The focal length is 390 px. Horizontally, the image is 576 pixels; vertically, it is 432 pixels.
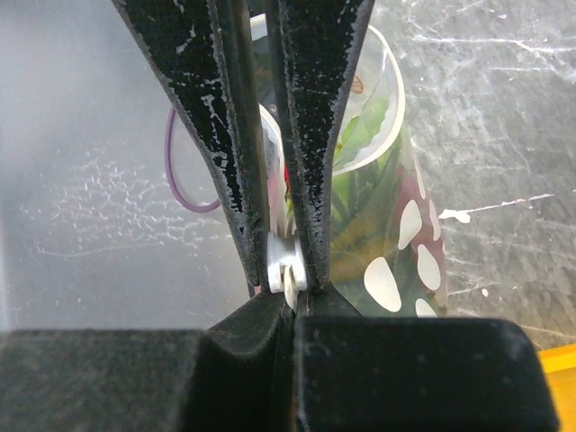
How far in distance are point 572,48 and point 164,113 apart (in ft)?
1.52

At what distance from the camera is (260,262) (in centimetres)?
10.0

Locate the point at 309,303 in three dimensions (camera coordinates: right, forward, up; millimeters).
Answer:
(5, 95, -21)

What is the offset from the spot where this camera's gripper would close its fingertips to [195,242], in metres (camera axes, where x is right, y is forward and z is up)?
(-0.117, 0.332, -0.014)

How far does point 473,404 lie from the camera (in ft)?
0.09

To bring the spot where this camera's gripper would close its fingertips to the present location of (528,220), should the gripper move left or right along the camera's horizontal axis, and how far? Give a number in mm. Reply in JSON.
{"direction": "right", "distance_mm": 234}

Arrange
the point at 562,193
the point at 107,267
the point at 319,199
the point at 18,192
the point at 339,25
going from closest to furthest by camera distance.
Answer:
the point at 339,25
the point at 319,199
the point at 562,193
the point at 107,267
the point at 18,192

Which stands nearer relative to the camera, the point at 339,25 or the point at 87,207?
the point at 339,25

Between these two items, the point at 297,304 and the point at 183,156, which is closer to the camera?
the point at 297,304

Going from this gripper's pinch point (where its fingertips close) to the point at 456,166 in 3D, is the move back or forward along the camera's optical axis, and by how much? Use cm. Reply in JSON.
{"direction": "forward", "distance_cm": 24.5}

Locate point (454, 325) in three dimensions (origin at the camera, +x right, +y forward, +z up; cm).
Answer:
(1.4, 3.3, -1.0)

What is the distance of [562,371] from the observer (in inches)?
13.89

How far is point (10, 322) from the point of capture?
57.1cm

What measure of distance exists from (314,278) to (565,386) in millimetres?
388

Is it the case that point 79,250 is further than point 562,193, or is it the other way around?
point 79,250

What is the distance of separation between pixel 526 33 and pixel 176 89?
442 millimetres

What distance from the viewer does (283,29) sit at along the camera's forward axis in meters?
0.06

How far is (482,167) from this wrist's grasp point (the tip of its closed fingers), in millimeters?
314

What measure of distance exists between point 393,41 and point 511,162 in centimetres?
18.2

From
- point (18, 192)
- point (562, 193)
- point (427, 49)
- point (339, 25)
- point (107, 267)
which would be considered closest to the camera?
point (339, 25)

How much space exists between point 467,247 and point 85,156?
19.39 inches

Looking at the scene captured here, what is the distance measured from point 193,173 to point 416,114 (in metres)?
0.27

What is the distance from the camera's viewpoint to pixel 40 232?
561 mm

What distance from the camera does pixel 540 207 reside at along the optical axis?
36.8cm

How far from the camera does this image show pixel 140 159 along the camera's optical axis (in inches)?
20.18

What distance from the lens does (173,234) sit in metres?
0.49

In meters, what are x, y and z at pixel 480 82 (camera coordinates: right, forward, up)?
(0.201, 0.391, 0.140)
